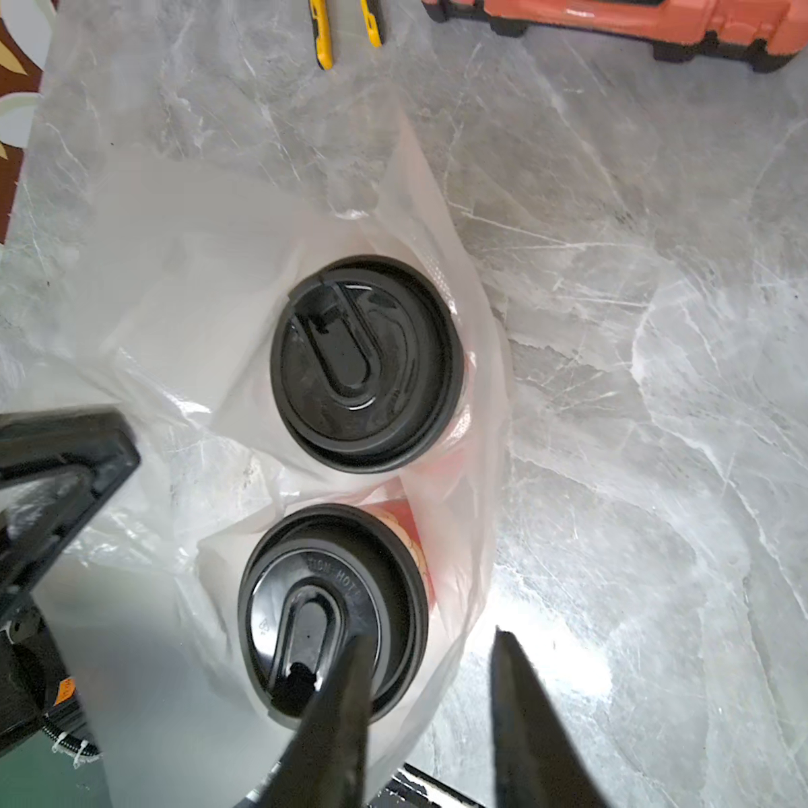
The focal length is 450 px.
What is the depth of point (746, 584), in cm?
30.6
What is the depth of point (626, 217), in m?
0.330
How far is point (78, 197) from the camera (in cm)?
46.6
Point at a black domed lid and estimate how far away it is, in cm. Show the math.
Location: (364, 372)
Edges: (274, 396), (455, 333)
Size in the image = √((455 − 274)² + (396 − 333)²) = 192 px
True size ≈ 8.3 cm
Depth = focal length × true size ÷ size in the image = 450 × 8.3 ÷ 192 = 19.5 cm
